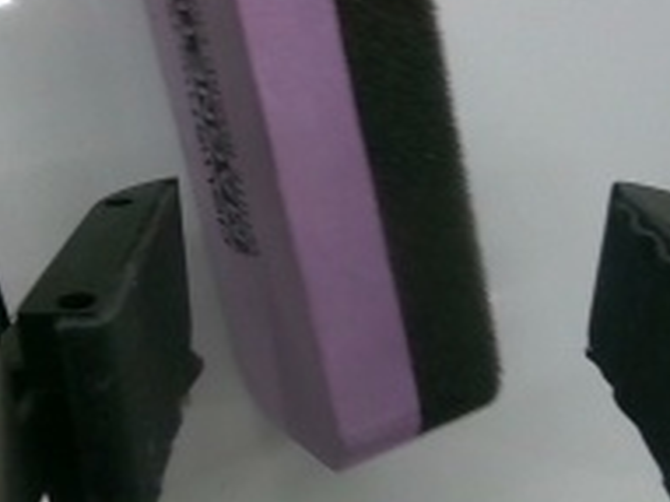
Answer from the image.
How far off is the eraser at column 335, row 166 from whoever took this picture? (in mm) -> Roughly 113 mm
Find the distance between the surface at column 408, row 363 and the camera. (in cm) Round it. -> Roughly 12 cm
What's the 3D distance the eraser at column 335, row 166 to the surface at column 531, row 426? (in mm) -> Roughly 106 mm
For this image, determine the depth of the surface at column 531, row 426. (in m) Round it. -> Roughly 0.19 m
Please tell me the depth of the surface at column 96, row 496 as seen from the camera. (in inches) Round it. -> Roughly 3 in
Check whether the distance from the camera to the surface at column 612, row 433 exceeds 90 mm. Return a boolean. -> True
